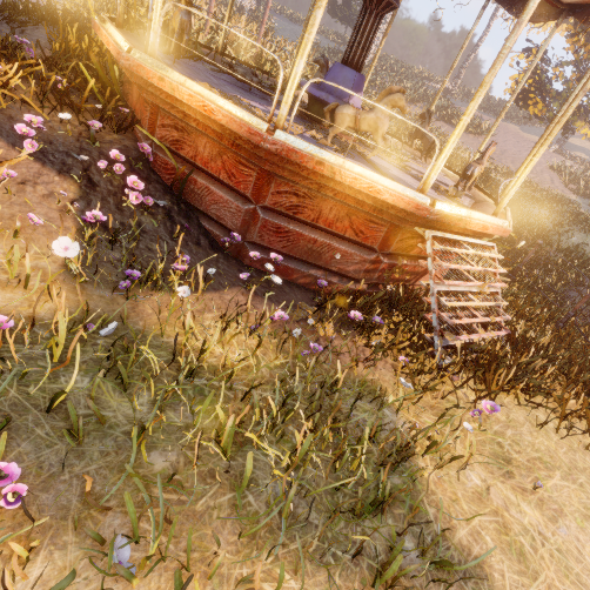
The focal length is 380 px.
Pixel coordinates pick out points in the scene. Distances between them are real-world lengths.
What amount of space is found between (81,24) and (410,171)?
7.58m

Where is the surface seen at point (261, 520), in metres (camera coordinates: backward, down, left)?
(-2.18, 1.37, 0.20)

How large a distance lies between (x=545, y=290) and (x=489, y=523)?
9.17 metres

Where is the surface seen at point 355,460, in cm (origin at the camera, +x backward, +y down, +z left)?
(-273, 125, -46)

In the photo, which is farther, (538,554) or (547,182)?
(547,182)

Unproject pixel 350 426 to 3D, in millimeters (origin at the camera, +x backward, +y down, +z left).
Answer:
(-3244, 1176, -504)

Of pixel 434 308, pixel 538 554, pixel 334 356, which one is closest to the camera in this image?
pixel 538 554

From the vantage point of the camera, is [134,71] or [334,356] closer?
[334,356]

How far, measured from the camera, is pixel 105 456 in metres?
2.25

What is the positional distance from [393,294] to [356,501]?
3.72 m

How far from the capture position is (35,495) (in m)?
1.91

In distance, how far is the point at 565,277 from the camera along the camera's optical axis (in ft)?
33.6

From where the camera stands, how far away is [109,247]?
4.39m

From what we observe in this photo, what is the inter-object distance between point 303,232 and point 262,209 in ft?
2.00

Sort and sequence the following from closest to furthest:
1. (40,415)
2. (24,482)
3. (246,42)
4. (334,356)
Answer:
(24,482) → (40,415) → (334,356) → (246,42)

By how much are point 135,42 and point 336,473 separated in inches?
243

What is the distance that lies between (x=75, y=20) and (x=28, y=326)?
9144mm

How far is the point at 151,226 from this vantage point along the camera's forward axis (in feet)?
16.1

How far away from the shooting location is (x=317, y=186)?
4.69 m

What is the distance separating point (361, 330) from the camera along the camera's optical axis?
16.8 ft

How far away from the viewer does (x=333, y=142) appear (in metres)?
6.14

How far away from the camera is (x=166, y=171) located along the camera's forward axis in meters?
5.48
